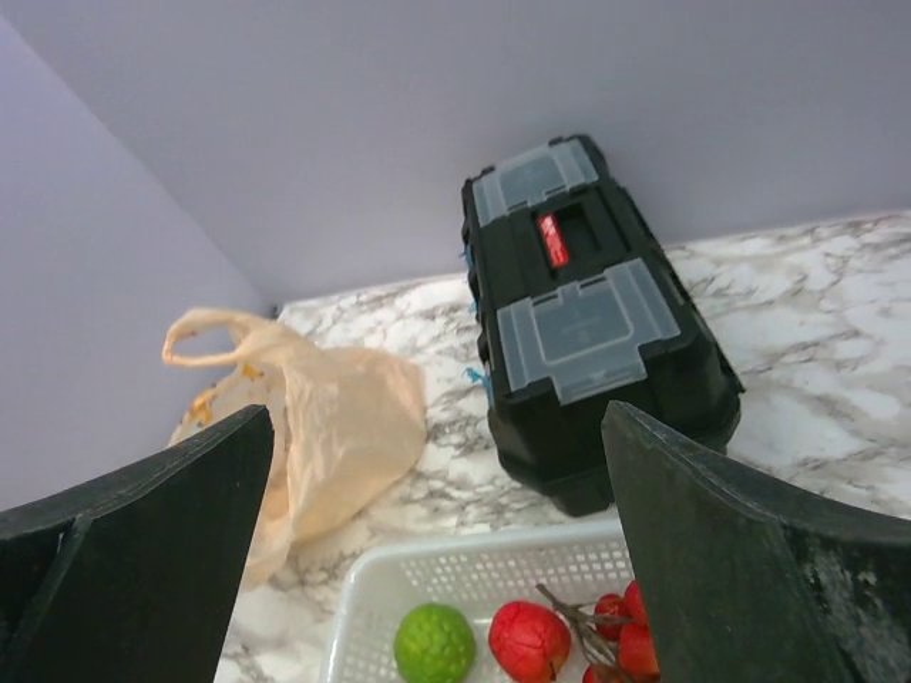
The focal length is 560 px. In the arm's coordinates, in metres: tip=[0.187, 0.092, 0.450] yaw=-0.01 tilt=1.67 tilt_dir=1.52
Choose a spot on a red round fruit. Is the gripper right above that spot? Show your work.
Red round fruit: at (530, 639)
Where the gripper would land: below the image
Gap right in the image ≈ -0.087 m
Gap up in the image ≈ 0.068 m
Image right, in the arm's axes = (cos(yaw), sin(yaw)) = (cos(-0.01), sin(-0.01)) = (1.000, -0.010)
Image up, in the arm's axes = (-sin(yaw), cos(yaw)) = (0.010, 1.000)
Move = gap right * image right + gap up * image up = -0.087 * (1.000, -0.010) + 0.068 * (0.010, 1.000) = (-0.086, 0.069) m
New position = tip + move = (0.187, 0.092) + (-0.086, 0.069) = (0.101, 0.161) m
Length of the move = sqrt((-0.086)^2 + 0.069^2) = 0.110 m
Lined up (within 0.02 m)? 0.110 >= 0.02, so no
